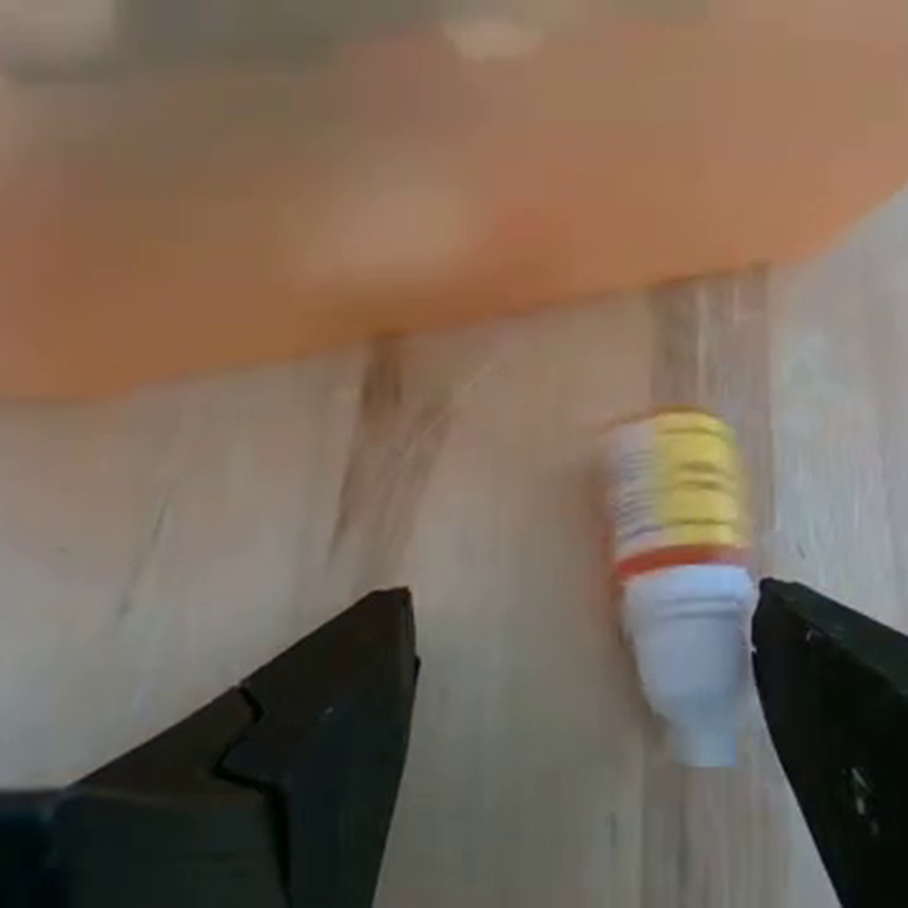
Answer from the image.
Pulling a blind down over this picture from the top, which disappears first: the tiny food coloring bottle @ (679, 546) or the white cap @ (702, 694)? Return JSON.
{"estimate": "the tiny food coloring bottle"}

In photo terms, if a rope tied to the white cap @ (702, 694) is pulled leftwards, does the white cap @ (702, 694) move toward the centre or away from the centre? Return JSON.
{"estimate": "toward the centre"}

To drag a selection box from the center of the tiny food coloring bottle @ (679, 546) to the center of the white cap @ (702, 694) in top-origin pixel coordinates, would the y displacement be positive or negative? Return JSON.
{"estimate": "positive"}

